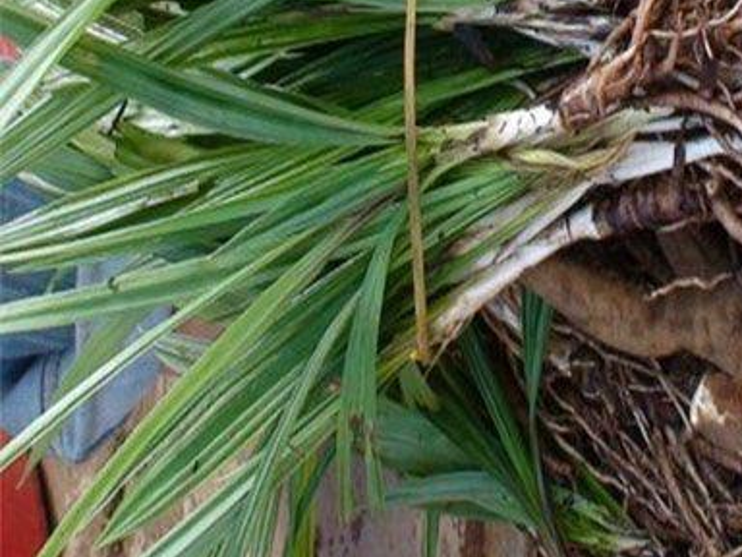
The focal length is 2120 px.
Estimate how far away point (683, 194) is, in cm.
74.0
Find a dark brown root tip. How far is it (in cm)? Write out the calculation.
Location: (654, 204)
Edge pixels: (598, 215), (704, 194)
Size in pixels = sqrt((704 - 598)^2 + (215 - 194)^2) = 108 px
Actual size: about 3.8 cm
Depth = focal length * actual size / size in pixels = 2120 * 3.8 / 108 = 74.6 cm
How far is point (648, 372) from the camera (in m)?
0.82
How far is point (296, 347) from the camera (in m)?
0.76
